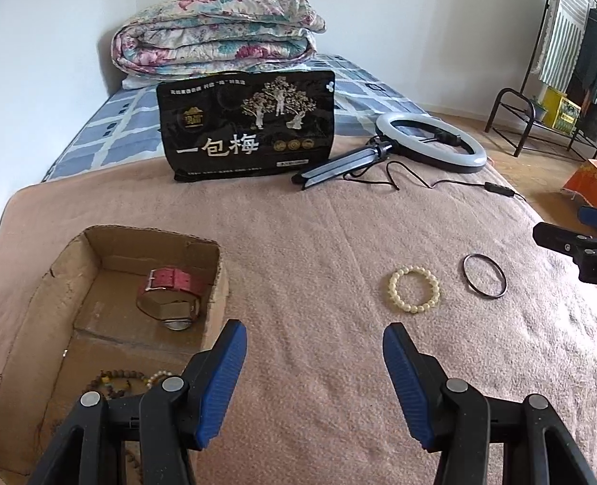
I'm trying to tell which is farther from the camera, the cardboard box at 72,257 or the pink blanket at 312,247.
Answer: the pink blanket
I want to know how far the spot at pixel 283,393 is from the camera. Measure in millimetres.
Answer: about 216mm
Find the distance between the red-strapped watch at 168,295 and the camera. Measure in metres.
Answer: about 0.214m
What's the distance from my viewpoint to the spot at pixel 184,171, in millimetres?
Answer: about 401mm
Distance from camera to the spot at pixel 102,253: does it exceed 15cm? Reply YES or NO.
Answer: YES
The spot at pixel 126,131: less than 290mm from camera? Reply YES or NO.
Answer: NO
